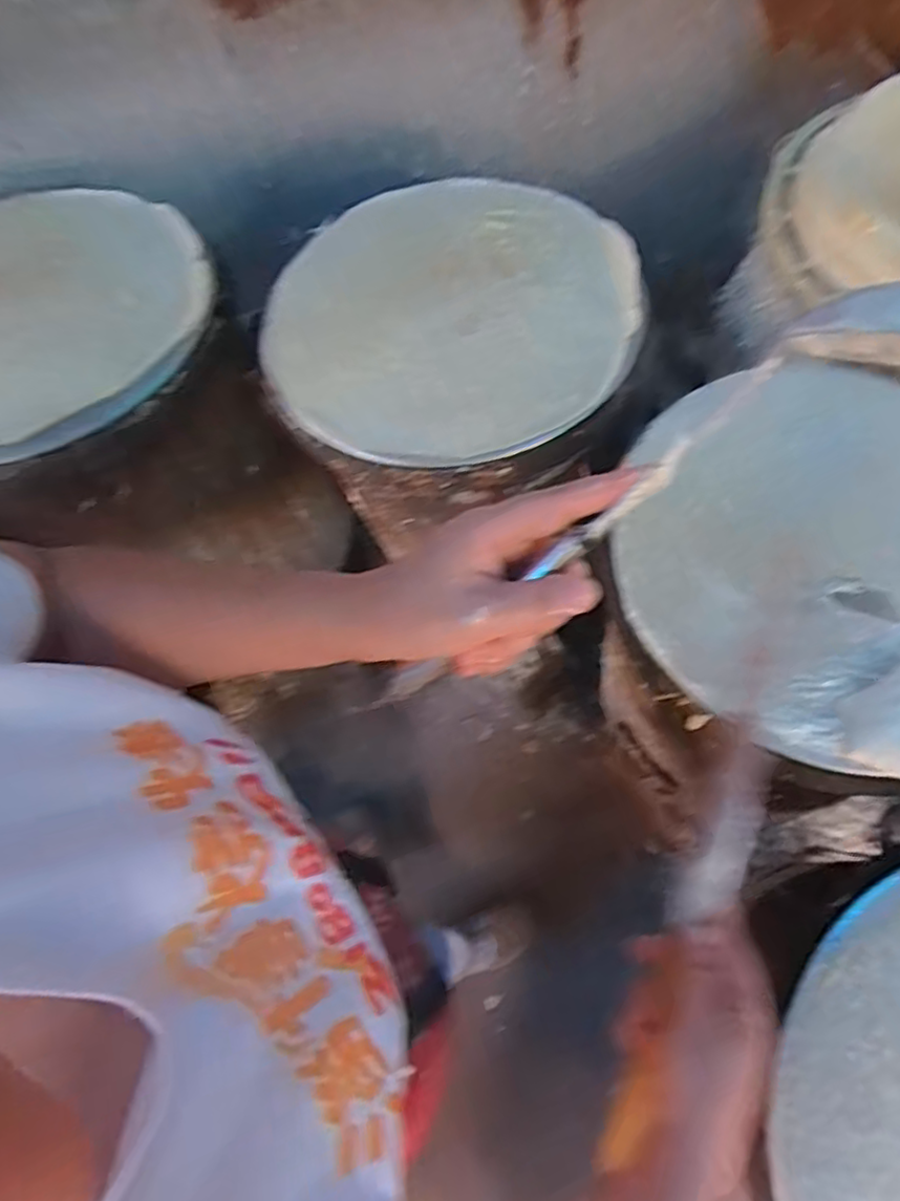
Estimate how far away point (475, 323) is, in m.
0.653
